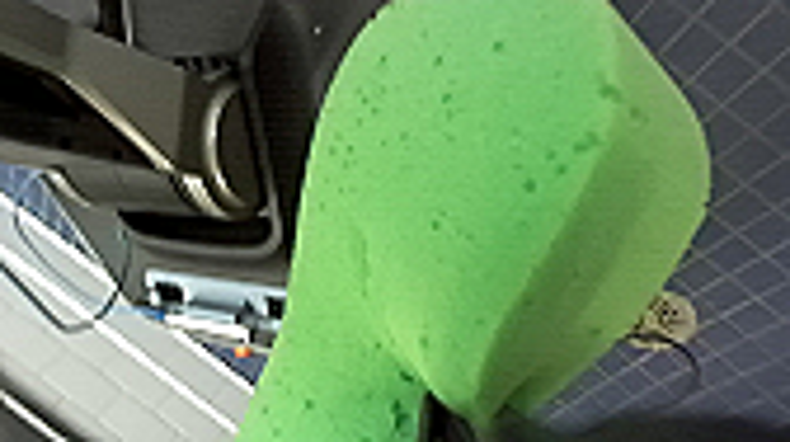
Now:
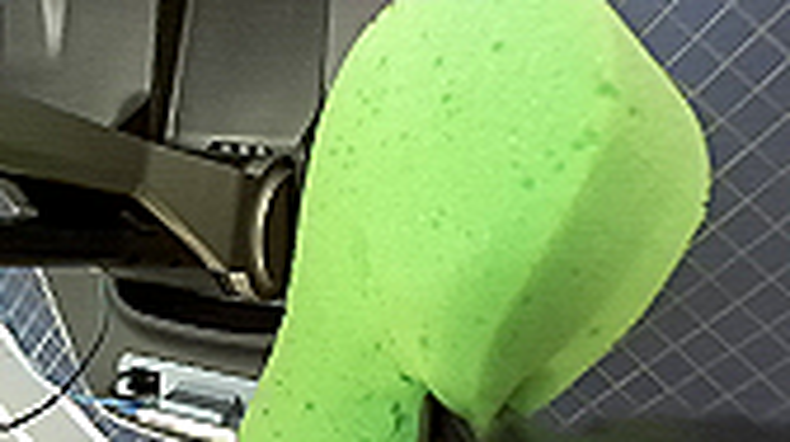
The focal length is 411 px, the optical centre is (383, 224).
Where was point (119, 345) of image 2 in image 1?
[141, 263]
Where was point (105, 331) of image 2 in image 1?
[127, 253]
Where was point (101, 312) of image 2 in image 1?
[118, 237]
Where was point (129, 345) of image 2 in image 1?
[148, 261]
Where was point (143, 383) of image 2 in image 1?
[167, 294]
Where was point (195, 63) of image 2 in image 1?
out of view
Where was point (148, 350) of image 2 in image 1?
[165, 266]
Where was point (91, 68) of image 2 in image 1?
out of view
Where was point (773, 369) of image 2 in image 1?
out of view
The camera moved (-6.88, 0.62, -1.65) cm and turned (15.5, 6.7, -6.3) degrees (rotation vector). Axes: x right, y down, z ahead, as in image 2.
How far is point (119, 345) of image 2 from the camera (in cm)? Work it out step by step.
Match in image 1: (141, 263)
Lens distortion: small
Without the rotation = (141, 263) rotated by (-15.5, -6.7, 6.3) degrees = (44, 355)
Parallax in x = 44 - 119 = -75 px
Pixels from centre = 44 - 383 = -339 px
Depth = (focal length * move right - pixels from centre * move ahead) / parallax = (411 * (-6.88) - (-339) * (-1.65)) / (-75) = (-2827.68 - 559.35) / (-75) = -3387.03 / (-75) = 45.2 cm
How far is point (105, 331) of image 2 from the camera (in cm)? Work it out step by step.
Match in image 1: (127, 253)
Lens distortion: small
Without the rotation = (127, 253) rotated by (-15.5, -6.7, 6.3) degrees = (30, 341)
Parallax in x = 30 - 105 = -75 px
Pixels from centre = 30 - 383 = -353 px
Depth = (focal length * move right - pixels from centre * move ahead) / parallax = (411 * (-6.88) - (-353) * (-1.65)) / (-75) = (-2827.68 - 582.45) / (-75) = -3410.13 / (-75) = 45.5 cm
